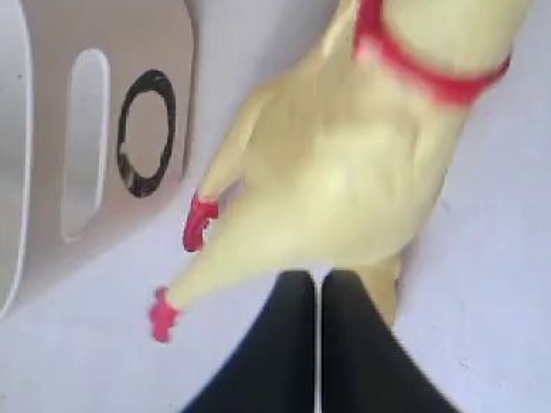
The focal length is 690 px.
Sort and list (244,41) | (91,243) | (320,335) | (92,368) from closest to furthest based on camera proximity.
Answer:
(320,335), (91,243), (244,41), (92,368)

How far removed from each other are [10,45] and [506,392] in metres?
0.34

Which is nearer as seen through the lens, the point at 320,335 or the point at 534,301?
the point at 320,335

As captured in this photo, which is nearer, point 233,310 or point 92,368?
point 233,310

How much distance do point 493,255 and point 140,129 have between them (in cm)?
18.5

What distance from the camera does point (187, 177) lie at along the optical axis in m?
0.41

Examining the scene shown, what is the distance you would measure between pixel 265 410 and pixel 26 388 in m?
0.45

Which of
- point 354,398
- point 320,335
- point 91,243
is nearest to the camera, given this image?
point 354,398

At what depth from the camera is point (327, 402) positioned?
10.4 cm

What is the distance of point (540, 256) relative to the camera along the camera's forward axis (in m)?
0.34

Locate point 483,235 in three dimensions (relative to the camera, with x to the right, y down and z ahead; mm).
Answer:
(105, 15, 349)

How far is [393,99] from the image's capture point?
22.1 centimetres

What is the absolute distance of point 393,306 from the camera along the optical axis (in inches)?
14.61

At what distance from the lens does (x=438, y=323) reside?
370 millimetres

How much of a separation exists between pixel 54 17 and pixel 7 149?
0.20m

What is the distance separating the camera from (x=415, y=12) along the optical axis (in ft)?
0.68

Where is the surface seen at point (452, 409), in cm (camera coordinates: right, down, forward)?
(1.9, 2.2, 7.7)

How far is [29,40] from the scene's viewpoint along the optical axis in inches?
9.66

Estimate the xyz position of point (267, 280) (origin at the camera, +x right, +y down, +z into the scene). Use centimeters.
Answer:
(-0.5, 4.2, 40.0)

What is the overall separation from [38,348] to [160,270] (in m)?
0.11

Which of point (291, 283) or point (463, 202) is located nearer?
point (291, 283)

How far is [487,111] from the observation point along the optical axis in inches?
13.12
